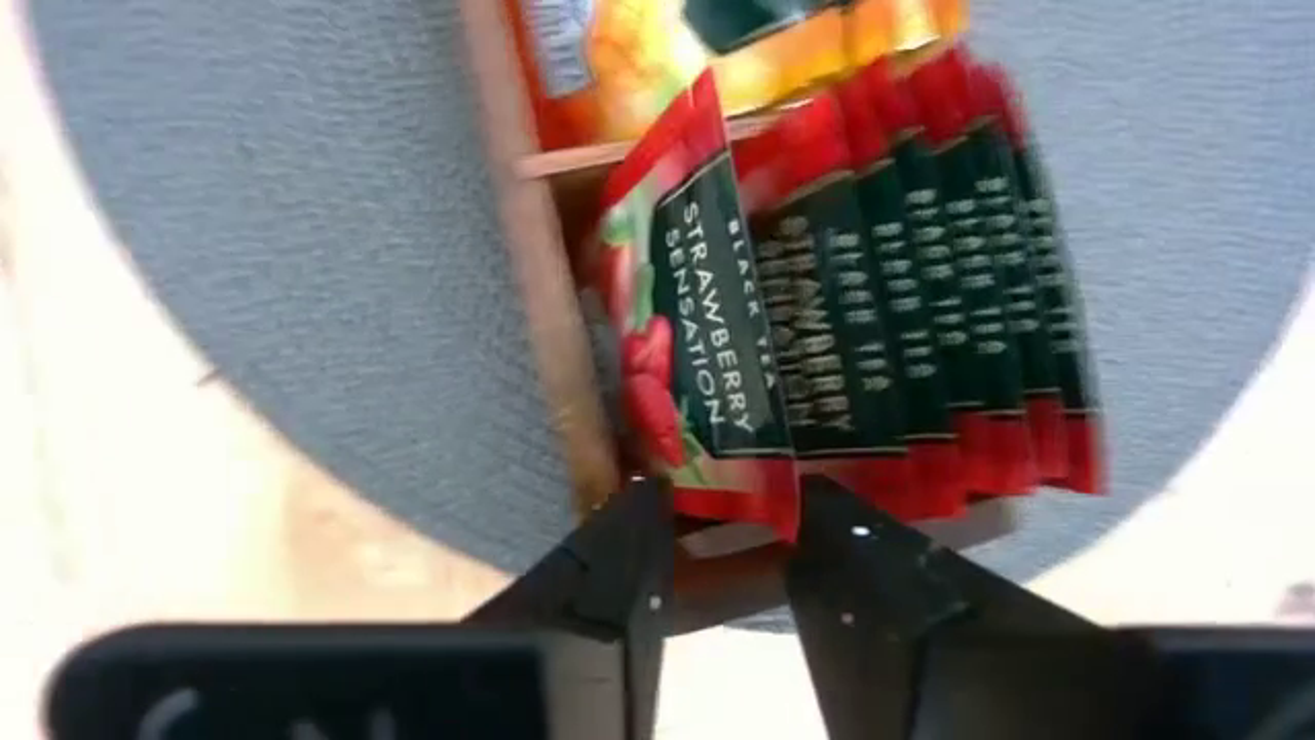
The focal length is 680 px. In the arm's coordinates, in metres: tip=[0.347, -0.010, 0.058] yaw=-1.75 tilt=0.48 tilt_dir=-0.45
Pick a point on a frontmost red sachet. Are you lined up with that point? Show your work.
Frontmost red sachet: at (699, 327)
Spot straight below the gripper: (728, 487)
Error right in the picture ≈ -0.007 m
Error up in the picture ≈ 0.023 m
Picture right, in the arm's axes = (cos(yaw), sin(yaw)) = (cos(-1.75), sin(-1.75)) = (-0.178, -0.984)
Picture up, in the arm's axes = (-sin(yaw), cos(yaw)) = (0.984, -0.178)
Move = error right * picture right + error up * picture up = -0.007 * (-0.178, -0.984) + 0.023 * (0.984, -0.178) = (0.024, 0.003) m
Goal = tip + move = (0.347, -0.010) + (0.024, 0.003) = (0.371, -0.007) m
Distance to move = sqrt(0.024^2 + 0.003^2) = 0.024 m
Lined up (within 0.02 m)? 0.024 >= 0.02, so no
